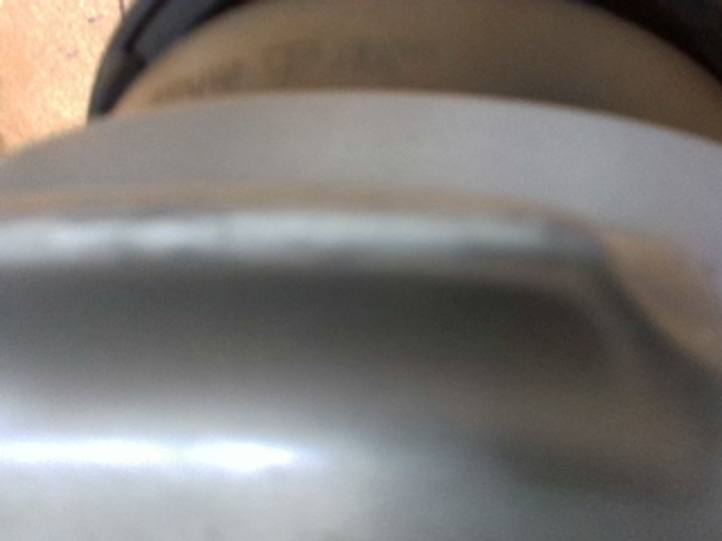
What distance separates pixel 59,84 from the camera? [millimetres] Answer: 439 millimetres
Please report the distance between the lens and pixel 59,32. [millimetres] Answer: 415 millimetres
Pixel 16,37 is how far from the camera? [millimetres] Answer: 422 millimetres
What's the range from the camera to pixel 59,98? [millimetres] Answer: 446 millimetres
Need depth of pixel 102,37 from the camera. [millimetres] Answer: 412 millimetres
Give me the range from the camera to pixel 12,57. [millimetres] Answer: 432 millimetres
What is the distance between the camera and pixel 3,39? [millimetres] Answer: 425 millimetres
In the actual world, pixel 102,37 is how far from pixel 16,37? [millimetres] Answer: 58 millimetres
